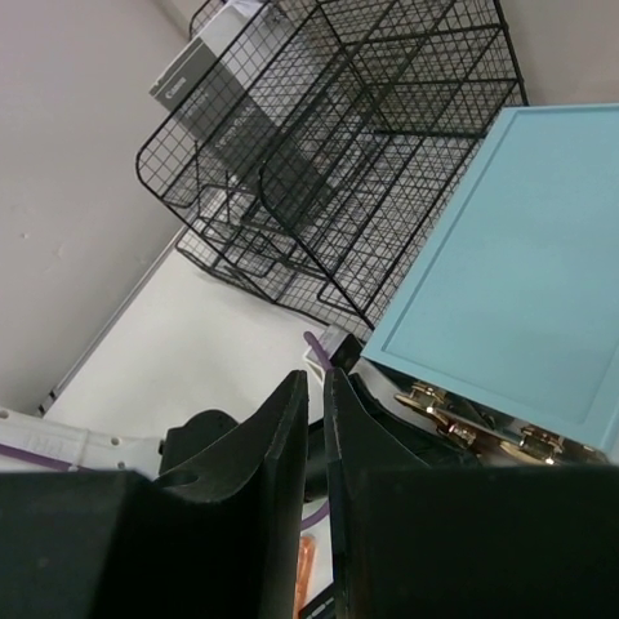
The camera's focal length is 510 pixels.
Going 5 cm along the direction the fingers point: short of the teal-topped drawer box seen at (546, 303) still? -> Yes.
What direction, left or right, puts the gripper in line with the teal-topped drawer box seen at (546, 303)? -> Right.
